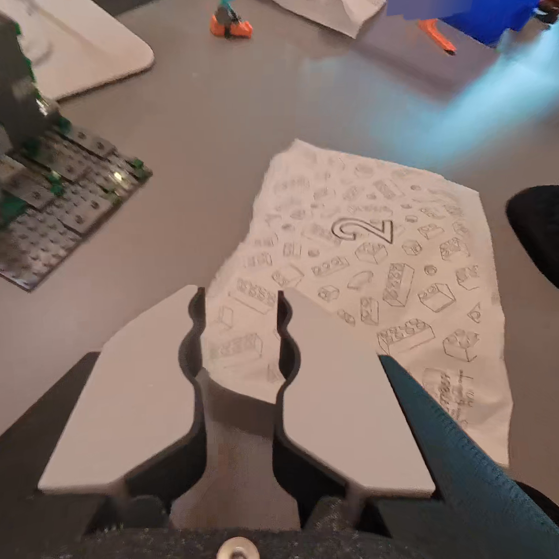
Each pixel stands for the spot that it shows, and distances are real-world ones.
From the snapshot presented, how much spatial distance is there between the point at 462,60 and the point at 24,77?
552 millimetres

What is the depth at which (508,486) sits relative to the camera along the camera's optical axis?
65 millimetres

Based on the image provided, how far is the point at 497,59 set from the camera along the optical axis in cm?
59.2

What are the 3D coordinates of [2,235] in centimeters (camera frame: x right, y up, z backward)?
(-17.3, 2.6, -20.5)

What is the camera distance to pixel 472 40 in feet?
1.989

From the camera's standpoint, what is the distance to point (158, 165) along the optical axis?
282 millimetres

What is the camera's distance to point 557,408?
26.7 centimetres

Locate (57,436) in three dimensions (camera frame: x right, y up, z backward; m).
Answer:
(-0.044, -0.031, -0.062)

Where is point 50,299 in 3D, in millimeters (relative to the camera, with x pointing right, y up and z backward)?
(-138, -13, -198)

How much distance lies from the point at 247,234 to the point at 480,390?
0.549ft

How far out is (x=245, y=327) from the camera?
196 millimetres

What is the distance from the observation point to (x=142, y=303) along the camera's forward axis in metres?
0.214

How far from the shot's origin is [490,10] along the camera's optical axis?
1.975 ft

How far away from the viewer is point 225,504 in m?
0.168

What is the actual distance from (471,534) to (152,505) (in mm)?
51
